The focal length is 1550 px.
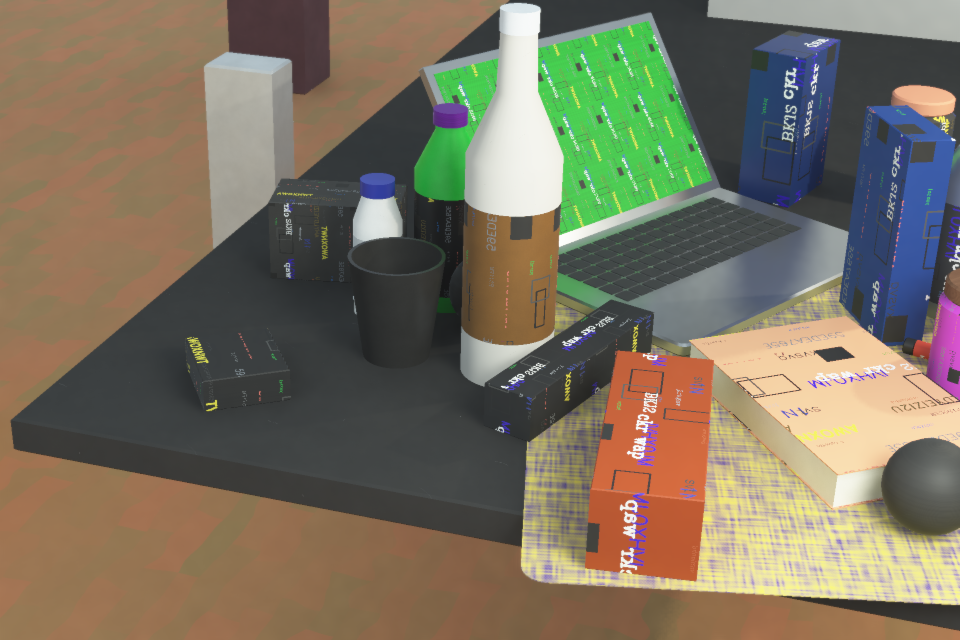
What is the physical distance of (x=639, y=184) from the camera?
5.160ft

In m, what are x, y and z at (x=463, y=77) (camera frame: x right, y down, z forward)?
(-0.016, -0.229, 1.466)

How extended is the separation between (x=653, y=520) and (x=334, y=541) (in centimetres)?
122.5

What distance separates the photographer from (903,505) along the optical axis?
3.437ft

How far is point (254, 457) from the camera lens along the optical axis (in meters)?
1.144

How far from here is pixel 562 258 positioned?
145.9 cm

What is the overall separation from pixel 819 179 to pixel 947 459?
69.5 centimetres

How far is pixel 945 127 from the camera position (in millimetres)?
1586

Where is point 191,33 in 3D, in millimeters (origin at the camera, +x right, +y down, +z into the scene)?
(-838, -833, 4510)

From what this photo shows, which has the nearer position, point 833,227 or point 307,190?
point 307,190

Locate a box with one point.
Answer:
(895,222)

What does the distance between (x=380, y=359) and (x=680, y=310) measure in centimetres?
27.6

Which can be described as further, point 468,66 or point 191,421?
point 468,66

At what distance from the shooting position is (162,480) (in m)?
2.303

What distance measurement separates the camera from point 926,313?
1331 mm

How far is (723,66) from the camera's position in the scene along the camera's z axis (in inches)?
82.73

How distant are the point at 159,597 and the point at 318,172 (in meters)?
0.679

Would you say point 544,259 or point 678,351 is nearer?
point 544,259
